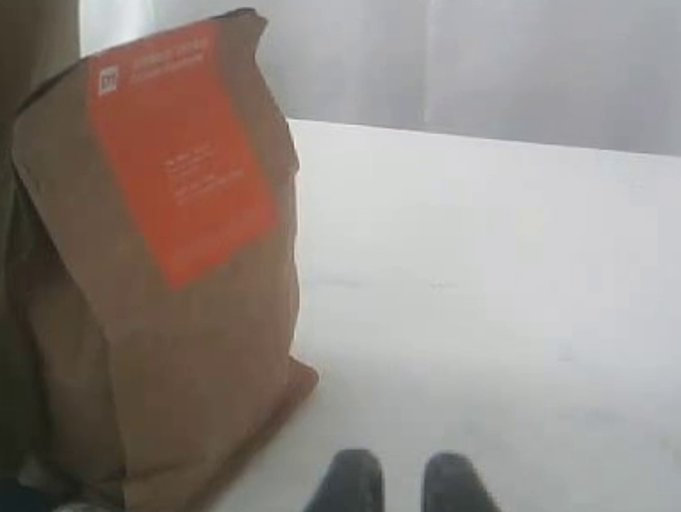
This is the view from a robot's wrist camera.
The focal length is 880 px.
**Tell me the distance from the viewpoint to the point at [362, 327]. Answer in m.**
0.483 m, roughly.

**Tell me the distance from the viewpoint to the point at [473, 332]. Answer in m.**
0.484 m, roughly.

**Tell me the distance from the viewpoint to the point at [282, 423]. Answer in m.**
0.409 m, roughly.

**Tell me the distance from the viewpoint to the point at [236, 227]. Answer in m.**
0.349 m, roughly.

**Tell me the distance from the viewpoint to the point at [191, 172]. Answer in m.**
0.332 m, roughly.

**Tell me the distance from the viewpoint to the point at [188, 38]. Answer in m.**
0.329 m, roughly.

